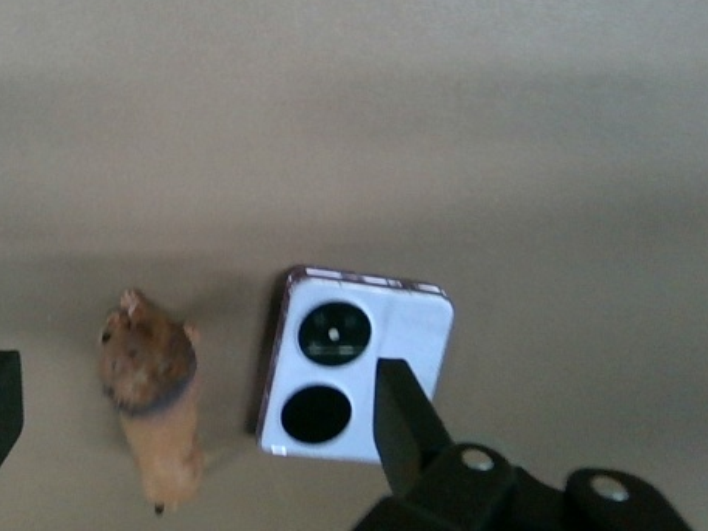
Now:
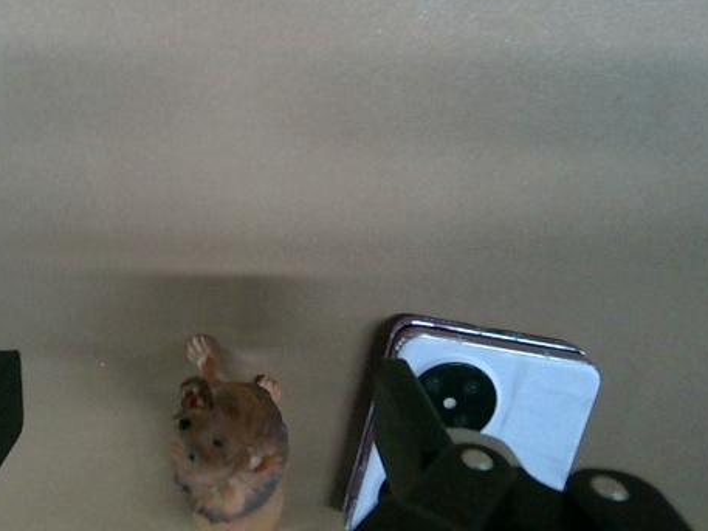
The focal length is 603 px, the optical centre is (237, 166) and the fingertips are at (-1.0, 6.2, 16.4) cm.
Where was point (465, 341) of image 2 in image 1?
[345, 283]
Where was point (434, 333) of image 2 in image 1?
[321, 279]
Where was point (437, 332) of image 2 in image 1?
[323, 278]
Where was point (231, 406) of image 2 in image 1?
[145, 329]
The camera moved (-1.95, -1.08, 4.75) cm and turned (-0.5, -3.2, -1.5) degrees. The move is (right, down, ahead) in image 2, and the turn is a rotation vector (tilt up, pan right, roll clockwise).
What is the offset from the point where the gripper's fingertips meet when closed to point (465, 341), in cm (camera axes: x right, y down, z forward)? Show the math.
In image 1: (345, 283)
Lens distortion: small
Without the rotation = (345, 283) rotated by (0.5, 3.2, 1.5) degrees = (377, 282)
Parallax in x = 377 - 465 = -88 px
Pixels from centre = 377 - 237 = 140 px
Depth = (focal length * move right - pixels from centre * move ahead) / parallax = (603 * (-1.95) - 140 * 4.75) / (-88) = (-1175.85 - 665) / (-88) = -1840.85 / (-88) = 20.9 cm
Right of the camera = (x - centre x) * depth / focal length = (465 - 237) * 20.9 / 603 = 7.9 cm
Down from the camera = (y - centre y) * depth / focal length = (341 - 166) * 20.9 / 603 = 6.1 cm
Offset = (right, down, depth) - fingertips = (7.9, 6.1, 20.9) - (-1.0, 6.2, 16.4) = (8.9, -0.1, 4.5) cm
Between the fingers? no
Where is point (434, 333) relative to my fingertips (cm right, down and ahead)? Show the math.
In image 1: (321, 279)
Lens distortion: small
Without the rotation = (321, 279) rotated by (0.5, 3.2, 1.5) degrees = (353, 277)
Parallax in x = 353 - 434 = -81 px
Pixels from centre = 353 - 237 = 116 px
Depth = (focal length * move right - pixels from centre * move ahead) / parallax = (603 * (-1.95) - 116 * 4.75) / (-81) = (-1175.85 - 551) / (-81) = -1726.85 / (-81) = 21.3 cm
Right of the camera = (x - centre x) * depth / focal length = (434 - 237) * 21.3 / 603 = 7.0 cm
Down from the camera = (y - centre y) * depth / focal length = (333 - 166) * 21.3 / 603 = 5.9 cm
Offset = (right, down, depth) - fingertips = (7.0, 5.9, 21.3) - (-1.0, 6.2, 16.4) = (8.0, -0.3, 4.9) cm
Between the fingers? no
